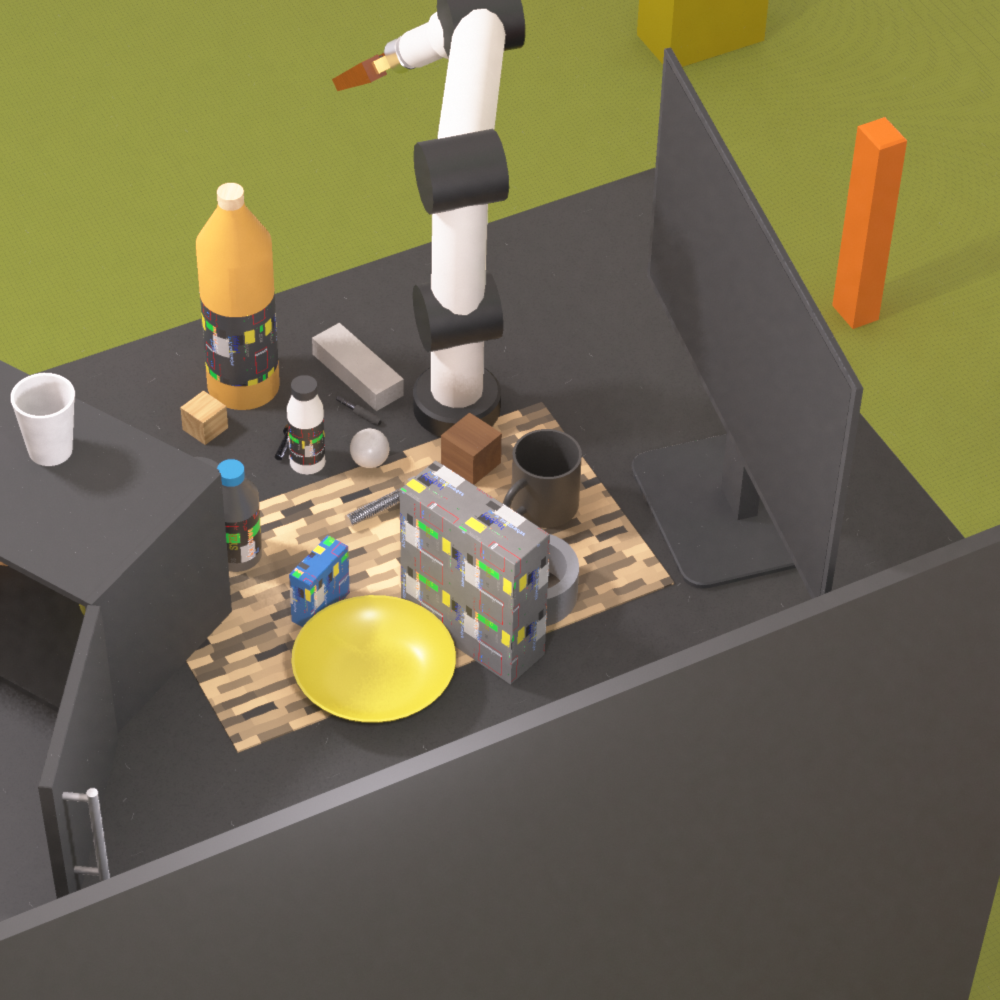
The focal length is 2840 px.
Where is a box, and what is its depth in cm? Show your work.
Position in the image: (319, 580)
Endpoints: (291, 613), (348, 553)
Apparent size = sqrt((348 - 291)^2 + (613 - 553)^2) = 83 px
True size ≈ 9.3 cm
Distance = focal length * true size / apparent size = 2840 * 9.3 / 83 = 318.2 cm
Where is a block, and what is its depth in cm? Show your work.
Position in the image: (471, 448)
Endpoints: (445, 432), (497, 465)
Apparent size = sqrt((497 - 445)^2 + (465 - 432)^2) = 62 px
True size ≈ 7.4 cm
Distance = focal length * true size / apparent size = 2840 * 7.4 / 62 = 339.0 cm
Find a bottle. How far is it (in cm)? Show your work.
Position in the image: (238, 304)
Endpoints: (200, 298), (274, 294)
Apparent size = sqrt((274 - 200)^2 + (298 - 294)^2) = 74 px
True size ≈ 8.7 cm
Distance = focal length * true size / apparent size = 2840 * 8.7 / 74 = 333.9 cm
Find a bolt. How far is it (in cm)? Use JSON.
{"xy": [374, 507], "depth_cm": 331.5}
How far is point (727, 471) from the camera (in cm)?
332.2
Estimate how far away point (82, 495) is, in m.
3.033
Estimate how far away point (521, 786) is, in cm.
290.2
